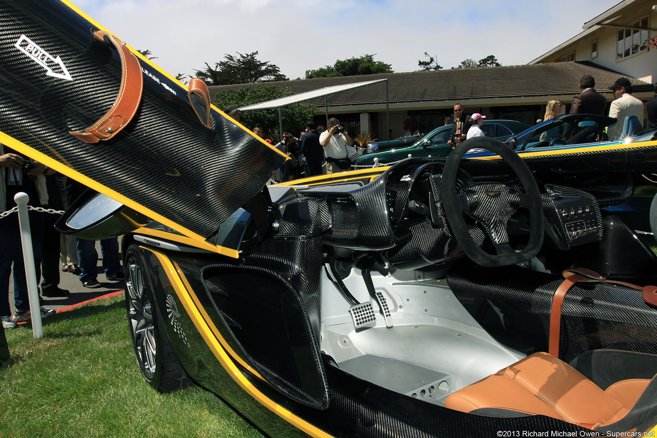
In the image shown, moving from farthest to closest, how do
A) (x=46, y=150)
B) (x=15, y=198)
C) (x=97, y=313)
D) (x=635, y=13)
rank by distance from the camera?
(x=635, y=13) > (x=97, y=313) > (x=15, y=198) > (x=46, y=150)

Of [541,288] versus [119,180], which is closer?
[119,180]

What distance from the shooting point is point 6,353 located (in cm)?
291

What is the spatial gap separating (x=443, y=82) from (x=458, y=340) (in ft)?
81.0

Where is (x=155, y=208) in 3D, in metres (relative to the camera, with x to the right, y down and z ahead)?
(-0.56, -0.03, 1.33)

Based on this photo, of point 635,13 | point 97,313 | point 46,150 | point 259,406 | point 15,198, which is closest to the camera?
point 46,150

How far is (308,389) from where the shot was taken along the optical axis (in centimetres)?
144

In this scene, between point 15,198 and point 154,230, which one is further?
point 15,198

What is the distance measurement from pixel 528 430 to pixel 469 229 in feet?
2.32

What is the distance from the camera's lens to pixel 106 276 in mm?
5527

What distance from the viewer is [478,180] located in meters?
1.83

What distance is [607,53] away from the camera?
23.3 meters

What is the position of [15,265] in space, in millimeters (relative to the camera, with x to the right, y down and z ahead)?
(-3005, 446, 3941)

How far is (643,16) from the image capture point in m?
18.4

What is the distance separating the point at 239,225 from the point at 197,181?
1.13ft

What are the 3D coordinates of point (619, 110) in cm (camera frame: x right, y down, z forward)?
(428, -160, 604)

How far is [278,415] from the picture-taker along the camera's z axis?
1487 millimetres

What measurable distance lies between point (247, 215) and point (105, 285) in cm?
443

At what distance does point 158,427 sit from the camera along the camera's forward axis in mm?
2092

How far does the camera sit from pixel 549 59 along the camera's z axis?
29.8 meters

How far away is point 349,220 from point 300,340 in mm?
500

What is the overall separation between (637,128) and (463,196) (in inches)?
192

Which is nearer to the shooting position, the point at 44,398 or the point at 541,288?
the point at 541,288
